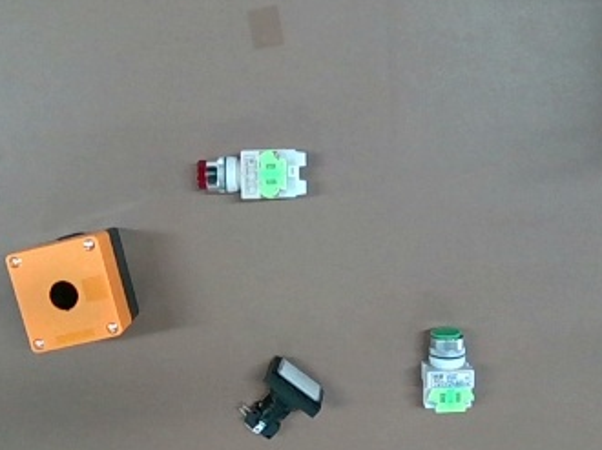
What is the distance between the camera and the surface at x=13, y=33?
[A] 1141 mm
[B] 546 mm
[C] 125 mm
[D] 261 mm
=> B
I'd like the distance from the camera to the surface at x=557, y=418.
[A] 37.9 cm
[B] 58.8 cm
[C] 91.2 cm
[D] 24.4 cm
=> B
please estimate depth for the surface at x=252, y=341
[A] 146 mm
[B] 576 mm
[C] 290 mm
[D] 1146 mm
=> B
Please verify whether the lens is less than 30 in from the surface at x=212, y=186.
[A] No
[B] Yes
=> B
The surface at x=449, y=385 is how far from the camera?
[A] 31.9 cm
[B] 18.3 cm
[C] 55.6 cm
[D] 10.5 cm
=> C
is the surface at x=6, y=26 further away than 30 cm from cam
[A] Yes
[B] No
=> A
